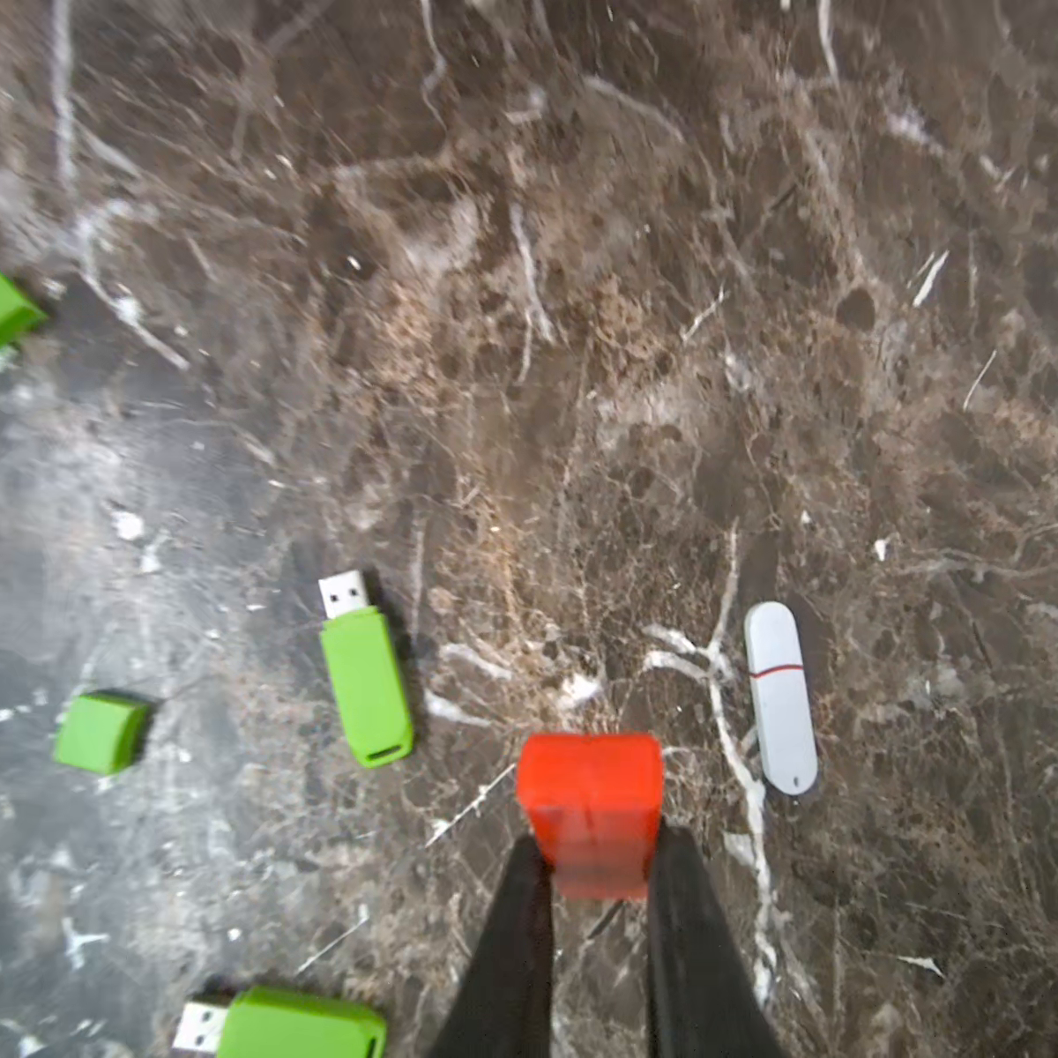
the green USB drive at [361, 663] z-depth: 0.181 meters
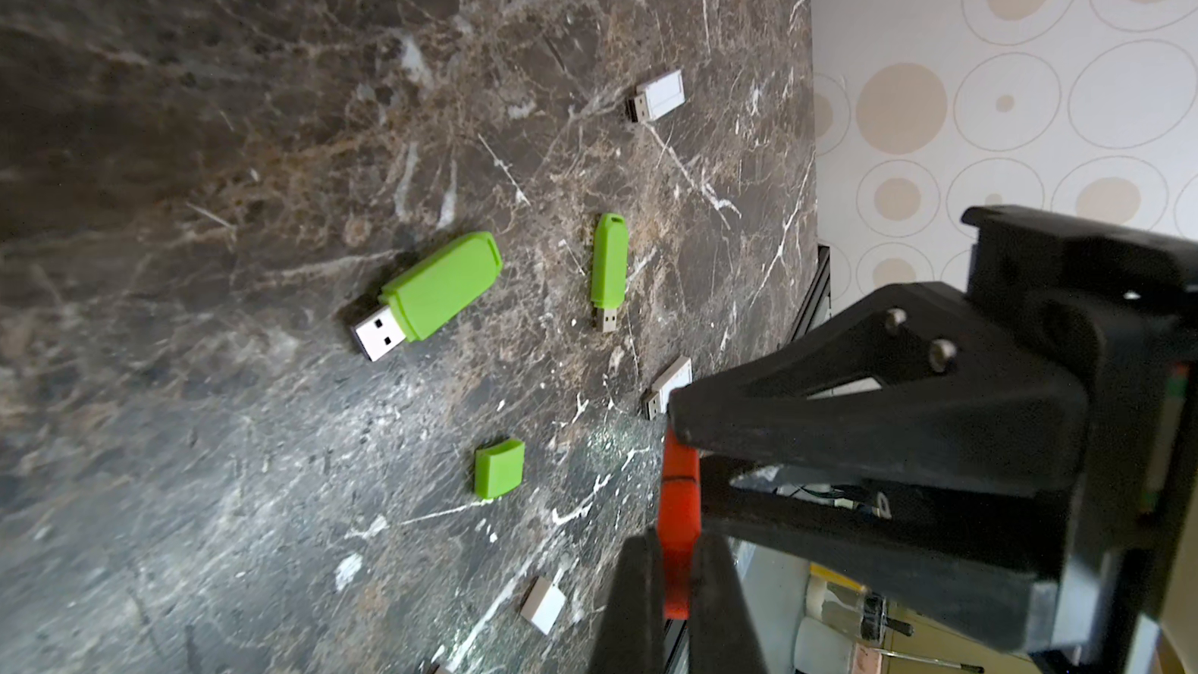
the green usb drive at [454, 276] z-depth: 0.171 meters
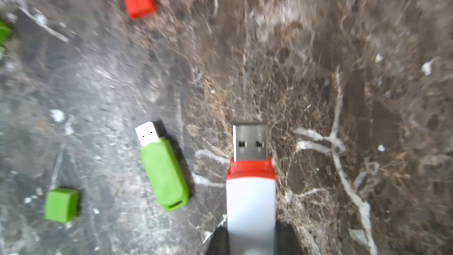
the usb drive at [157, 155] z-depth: 0.162 meters
